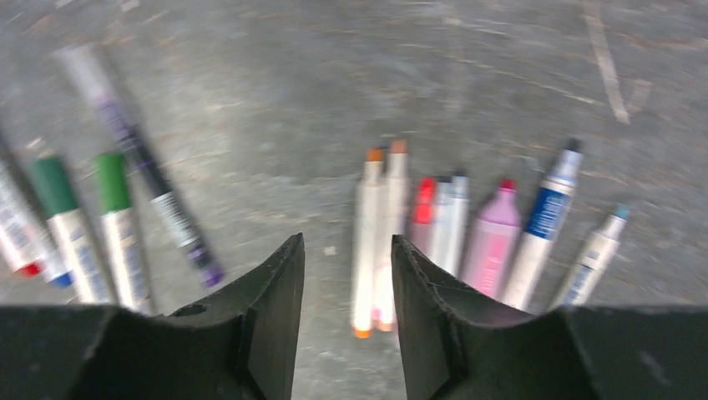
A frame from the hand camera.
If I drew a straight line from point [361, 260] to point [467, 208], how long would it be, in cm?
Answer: Around 6.9 cm.
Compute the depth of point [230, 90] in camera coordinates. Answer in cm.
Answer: 19.0 cm.
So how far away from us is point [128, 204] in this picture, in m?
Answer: It's 0.195 m away.
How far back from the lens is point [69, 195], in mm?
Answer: Approximately 190 mm.
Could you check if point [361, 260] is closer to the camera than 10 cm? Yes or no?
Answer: no
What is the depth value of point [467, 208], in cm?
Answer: It's about 21.2 cm away.
